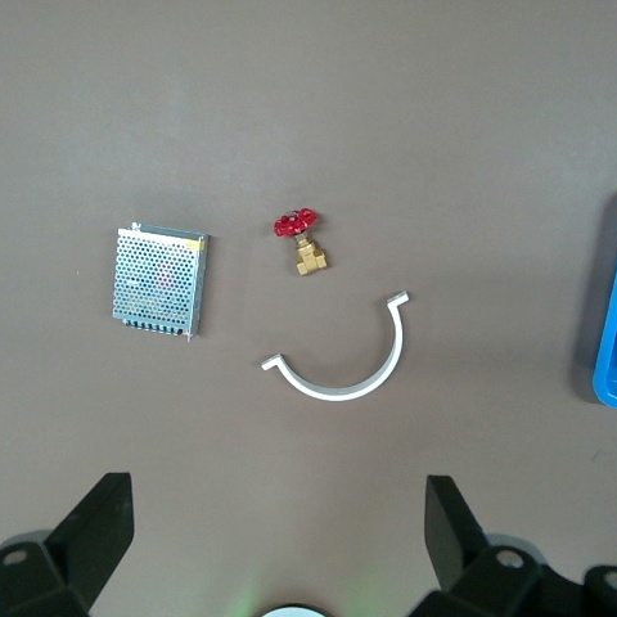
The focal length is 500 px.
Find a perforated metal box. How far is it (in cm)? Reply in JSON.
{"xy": [161, 260], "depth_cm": 59.3}
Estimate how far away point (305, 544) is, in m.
0.695
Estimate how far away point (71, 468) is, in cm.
69.8
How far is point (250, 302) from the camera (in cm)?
63.0
